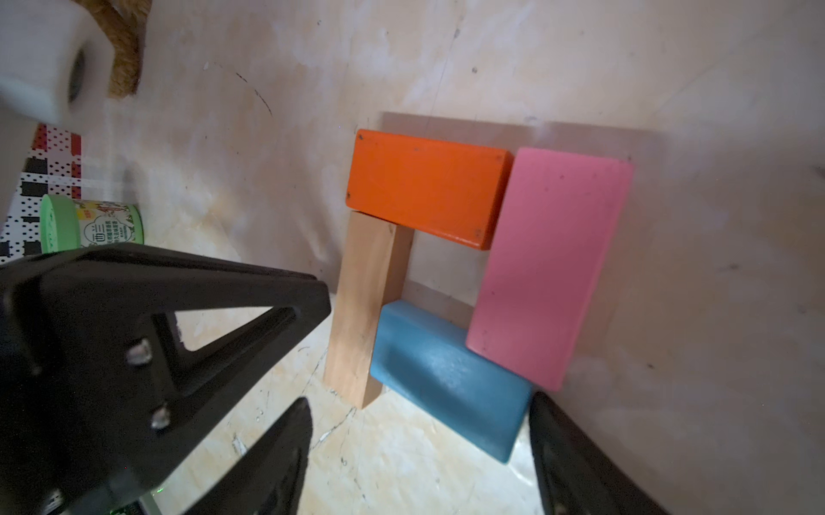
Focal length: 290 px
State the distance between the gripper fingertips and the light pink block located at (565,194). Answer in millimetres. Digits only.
78
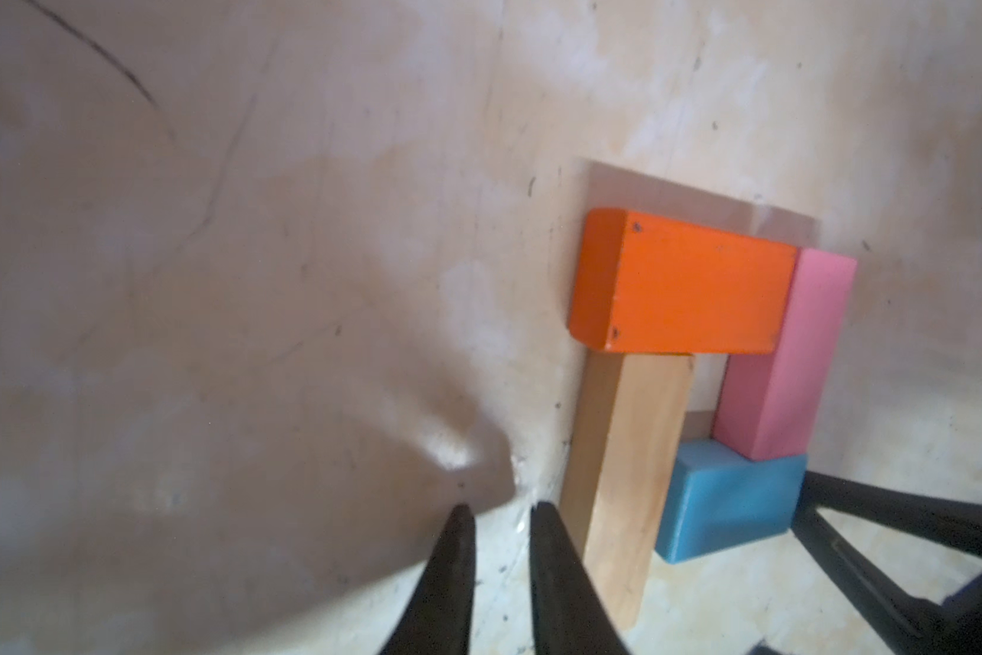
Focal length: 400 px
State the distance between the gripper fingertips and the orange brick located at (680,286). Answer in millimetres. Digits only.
68
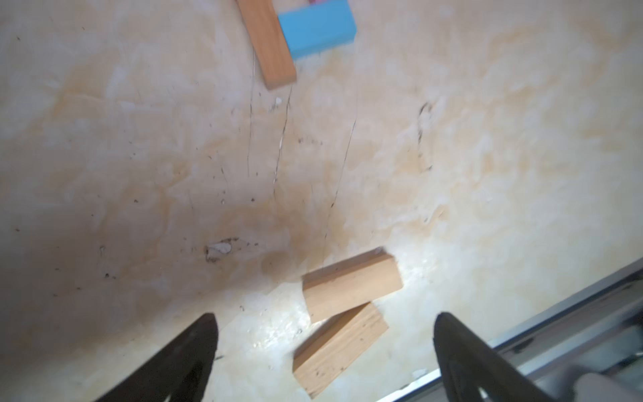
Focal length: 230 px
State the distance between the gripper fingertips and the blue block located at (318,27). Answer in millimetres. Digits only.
196
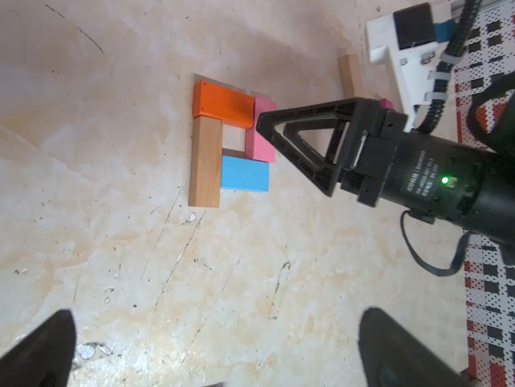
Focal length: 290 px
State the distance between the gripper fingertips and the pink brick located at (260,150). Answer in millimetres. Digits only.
209
